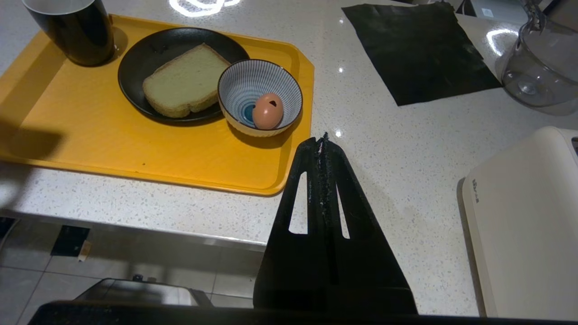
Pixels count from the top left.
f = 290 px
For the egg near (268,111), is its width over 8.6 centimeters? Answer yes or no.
No
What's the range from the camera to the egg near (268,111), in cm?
39.3 centimeters
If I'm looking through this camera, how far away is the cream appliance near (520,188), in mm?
321 millimeters
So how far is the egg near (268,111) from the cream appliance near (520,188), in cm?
31.0 centimeters
